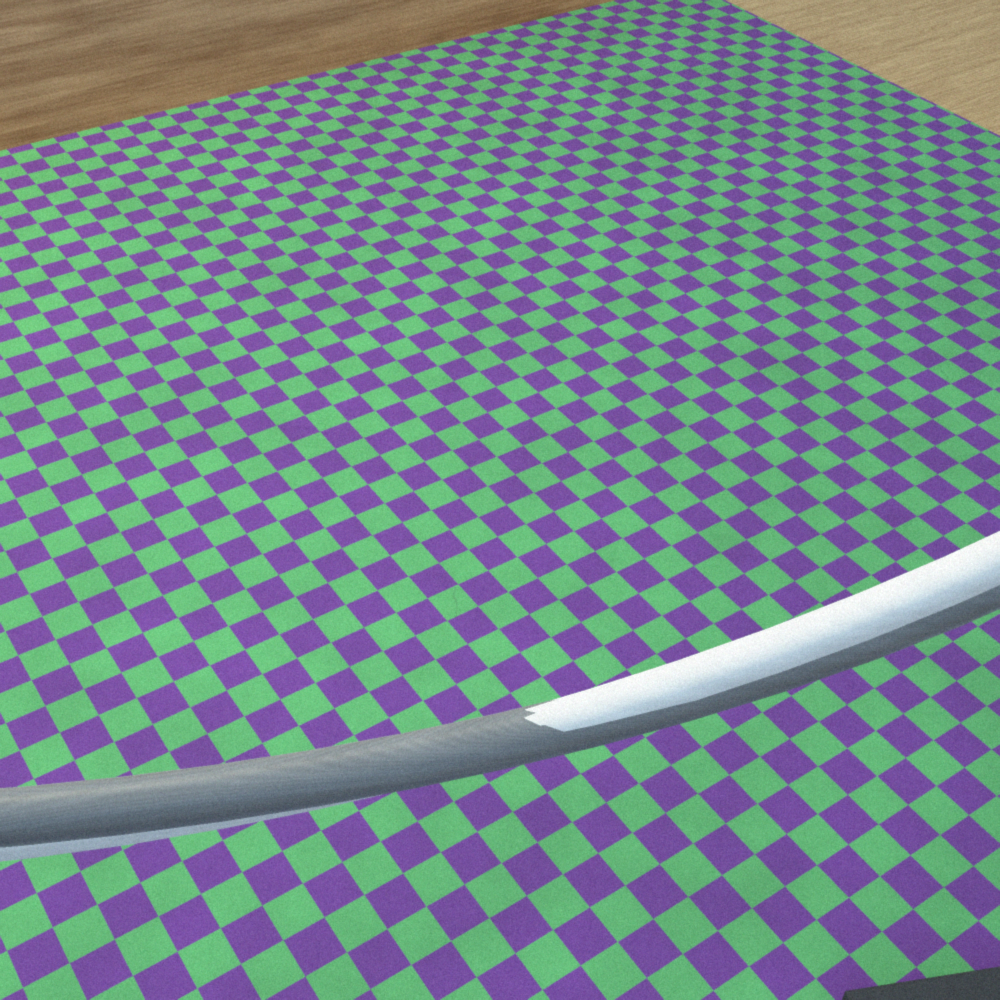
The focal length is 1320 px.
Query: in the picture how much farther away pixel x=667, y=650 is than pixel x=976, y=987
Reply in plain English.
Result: Relative to pixel x=976, y=987, pixel x=667, y=650 is further back by 140 millimetres.
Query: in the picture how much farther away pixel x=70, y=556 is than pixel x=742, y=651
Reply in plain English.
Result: Relative to pixel x=742, y=651, pixel x=70, y=556 is further back by 372 millimetres.
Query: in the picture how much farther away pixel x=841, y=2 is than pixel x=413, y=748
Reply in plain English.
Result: Relative to pixel x=413, y=748, pixel x=841, y=2 is further back by 3037 millimetres.
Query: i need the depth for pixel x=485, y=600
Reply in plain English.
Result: The estimated depth of pixel x=485, y=600 from the camera is 647 millimetres.
